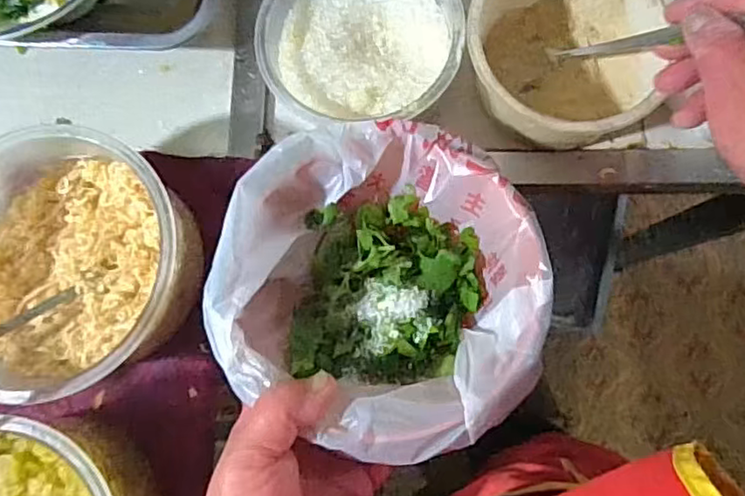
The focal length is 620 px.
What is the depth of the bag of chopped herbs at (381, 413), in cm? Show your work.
Edges: (203, 292), (553, 292)
True span ≈ 20.5 cm
Span in the image = 553 − 203 = 350 px
Distance = focal length × true span / span in the image = 620 × 20.5 / 350 = 36.3 cm
